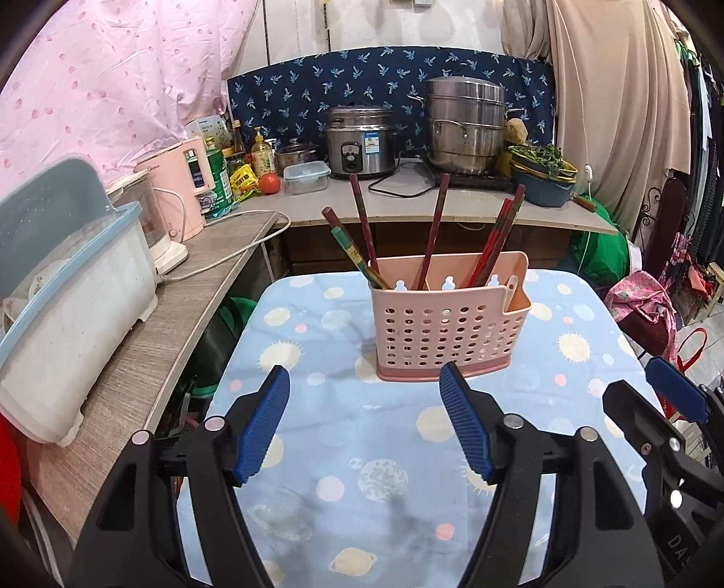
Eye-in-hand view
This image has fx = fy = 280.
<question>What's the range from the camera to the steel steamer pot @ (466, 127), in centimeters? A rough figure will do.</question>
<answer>~68 centimeters</answer>
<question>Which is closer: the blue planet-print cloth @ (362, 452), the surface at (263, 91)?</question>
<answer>The blue planet-print cloth @ (362, 452)</answer>
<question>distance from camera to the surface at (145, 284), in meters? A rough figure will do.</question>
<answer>~0.34 meters</answer>
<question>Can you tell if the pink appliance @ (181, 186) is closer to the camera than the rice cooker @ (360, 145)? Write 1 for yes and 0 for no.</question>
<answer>1</answer>
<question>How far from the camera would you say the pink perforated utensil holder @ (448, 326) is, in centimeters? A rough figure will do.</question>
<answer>~28 centimeters</answer>
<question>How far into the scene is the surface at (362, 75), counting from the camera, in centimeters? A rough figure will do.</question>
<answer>~87 centimeters</answer>
